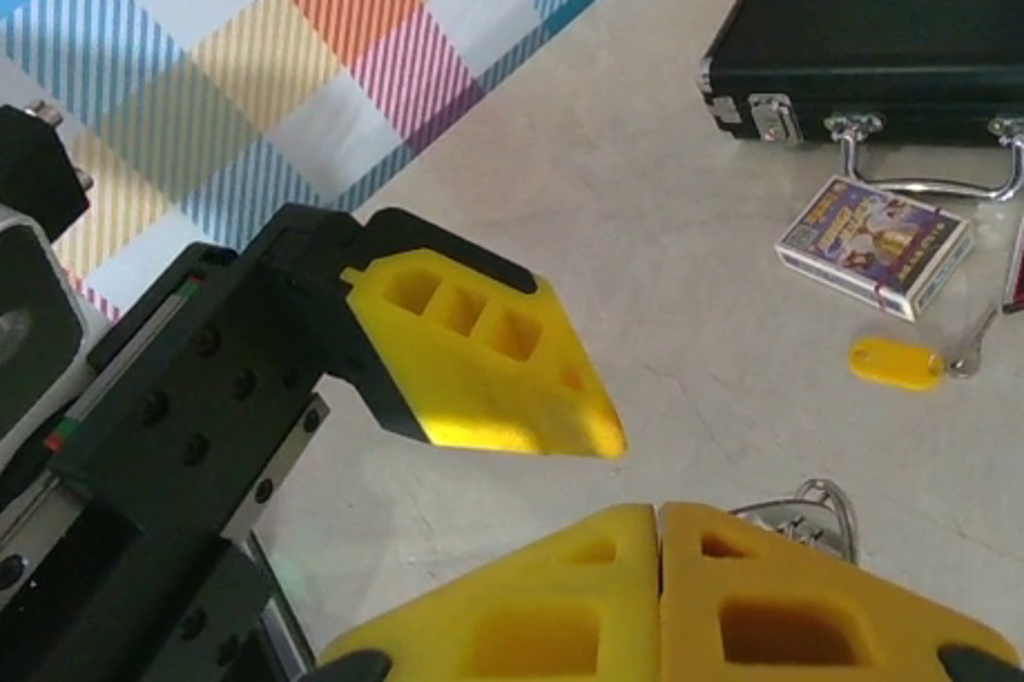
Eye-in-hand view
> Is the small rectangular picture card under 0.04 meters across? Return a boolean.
false
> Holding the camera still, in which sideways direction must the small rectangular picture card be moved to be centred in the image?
left
